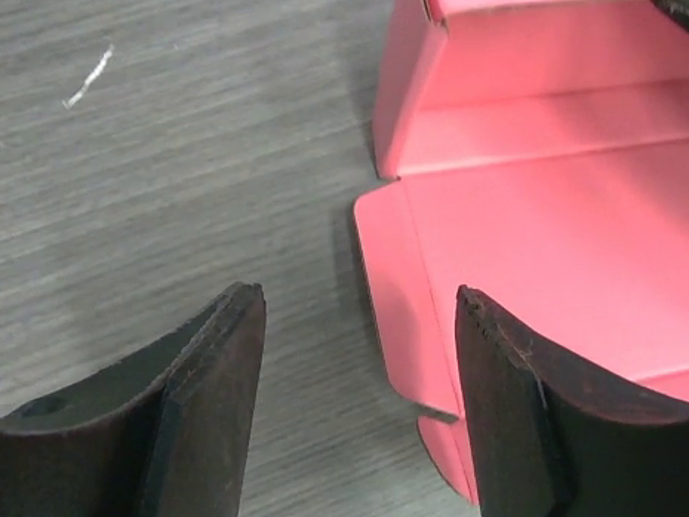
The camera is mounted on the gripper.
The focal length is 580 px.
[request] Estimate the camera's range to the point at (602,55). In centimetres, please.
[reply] about 17.1 cm
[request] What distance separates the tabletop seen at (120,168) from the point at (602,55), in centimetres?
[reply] about 15.6 cm
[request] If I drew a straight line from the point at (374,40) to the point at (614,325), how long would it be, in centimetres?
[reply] about 12.6 cm
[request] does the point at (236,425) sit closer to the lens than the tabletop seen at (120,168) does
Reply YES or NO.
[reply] YES
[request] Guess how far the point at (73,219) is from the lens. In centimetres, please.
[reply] about 18.7 cm
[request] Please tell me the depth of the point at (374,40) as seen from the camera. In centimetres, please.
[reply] about 20.3 cm
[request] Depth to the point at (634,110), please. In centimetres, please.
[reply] about 19.7 cm
